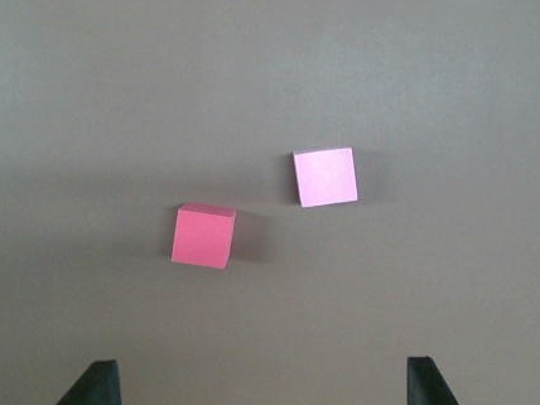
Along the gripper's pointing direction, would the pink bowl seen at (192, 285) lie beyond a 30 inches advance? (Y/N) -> I'd need a view that shows the pink bowl, and this one doesn't.
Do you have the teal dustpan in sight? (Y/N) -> N
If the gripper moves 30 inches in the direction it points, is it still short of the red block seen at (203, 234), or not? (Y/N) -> N
